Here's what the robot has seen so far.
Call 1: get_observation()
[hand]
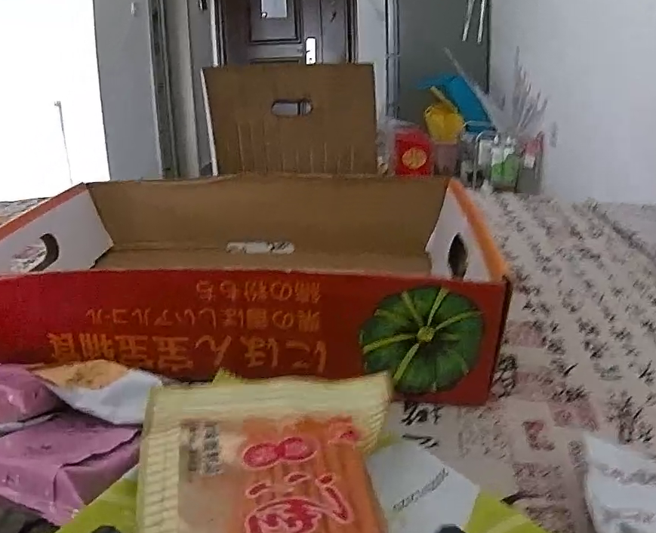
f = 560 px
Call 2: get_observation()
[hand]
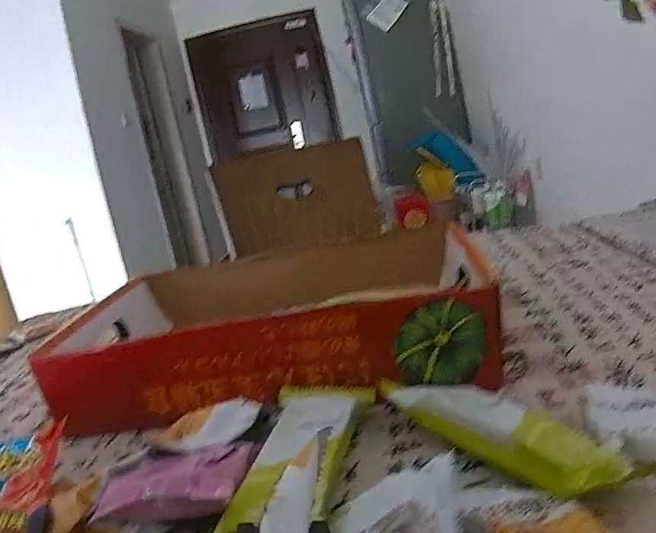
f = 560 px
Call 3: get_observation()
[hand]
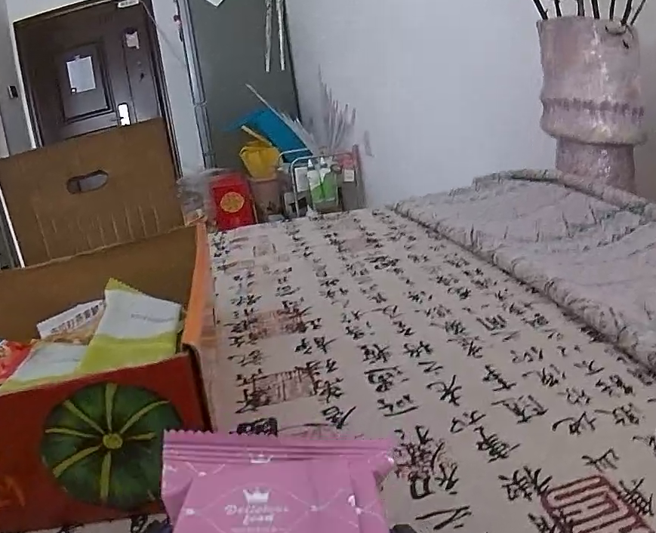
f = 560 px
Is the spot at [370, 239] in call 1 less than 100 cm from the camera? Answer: Yes
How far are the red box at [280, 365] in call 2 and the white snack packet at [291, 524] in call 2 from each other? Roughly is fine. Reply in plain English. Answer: The vector from the red box at [280, 365] in call 2 to the white snack packet at [291, 524] in call 2 has a length of 22 cm.
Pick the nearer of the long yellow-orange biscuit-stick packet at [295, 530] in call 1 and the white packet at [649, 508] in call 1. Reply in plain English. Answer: Between the long yellow-orange biscuit-stick packet at [295, 530] in call 1 and the white packet at [649, 508] in call 1, the one that comes first in depth is the long yellow-orange biscuit-stick packet.
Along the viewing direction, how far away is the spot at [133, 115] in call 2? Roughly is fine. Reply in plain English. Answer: Looking through the camera, the spot at [133, 115] in call 2 is about 345 cm away.
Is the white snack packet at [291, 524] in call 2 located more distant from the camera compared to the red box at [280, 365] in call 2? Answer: No
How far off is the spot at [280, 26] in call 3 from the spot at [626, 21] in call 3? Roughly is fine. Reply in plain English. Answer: A straight line from the spot at [626, 21] in call 3 to the spot at [280, 26] in call 3 would be 263 cm long.
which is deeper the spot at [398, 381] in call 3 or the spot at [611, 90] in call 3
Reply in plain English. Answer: In terms of distance to the camera, between the spot at [398, 381] in call 3 and the spot at [611, 90] in call 3 the larger belongs to the spot at [611, 90] in call 3.
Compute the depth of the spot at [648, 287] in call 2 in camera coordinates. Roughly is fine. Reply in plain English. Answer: The spot at [648, 287] in call 2 is at a depth of 49 cm.
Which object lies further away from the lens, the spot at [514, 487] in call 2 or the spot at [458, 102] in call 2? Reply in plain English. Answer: Checking the spot at [514, 487] in call 2 against the spot at [458, 102] in call 2, the farther from the camera turns out to be the spot at [458, 102] in call 2.
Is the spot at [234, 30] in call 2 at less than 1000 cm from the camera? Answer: Yes
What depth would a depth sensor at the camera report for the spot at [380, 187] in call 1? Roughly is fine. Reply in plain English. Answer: The depth of the spot at [380, 187] in call 1 is 46 cm.
